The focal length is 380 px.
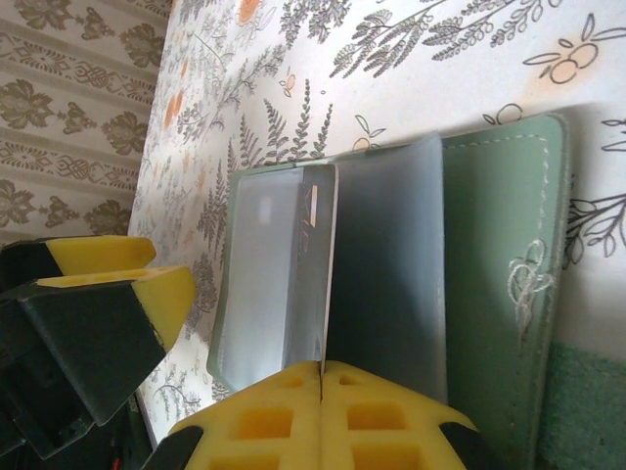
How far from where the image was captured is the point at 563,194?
0.071 metres

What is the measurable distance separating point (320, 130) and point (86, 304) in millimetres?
112

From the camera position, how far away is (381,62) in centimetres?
12.7

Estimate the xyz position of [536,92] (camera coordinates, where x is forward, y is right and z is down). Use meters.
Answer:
(0.081, 0.048, -0.031)

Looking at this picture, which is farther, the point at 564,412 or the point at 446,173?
the point at 446,173

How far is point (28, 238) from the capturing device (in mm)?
553

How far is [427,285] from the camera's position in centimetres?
9.0

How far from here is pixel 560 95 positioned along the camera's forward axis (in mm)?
77

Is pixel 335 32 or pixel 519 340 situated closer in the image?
pixel 519 340

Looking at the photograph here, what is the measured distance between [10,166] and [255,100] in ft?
1.660

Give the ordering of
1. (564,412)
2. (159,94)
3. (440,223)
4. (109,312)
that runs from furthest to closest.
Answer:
(159,94), (109,312), (440,223), (564,412)

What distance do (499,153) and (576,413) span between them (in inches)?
2.06

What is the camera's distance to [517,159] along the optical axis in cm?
7.9

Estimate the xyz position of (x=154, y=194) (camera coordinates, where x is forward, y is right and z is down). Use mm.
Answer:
(430, -183, -45)

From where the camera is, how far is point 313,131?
0.518ft

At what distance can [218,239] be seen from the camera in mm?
232

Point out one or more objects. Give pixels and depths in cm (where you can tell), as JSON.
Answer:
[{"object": "thin clear plastic leaf", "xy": [386, 254]}, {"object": "flat grey-green stitched card holder", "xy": [500, 263], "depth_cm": 7.9}]
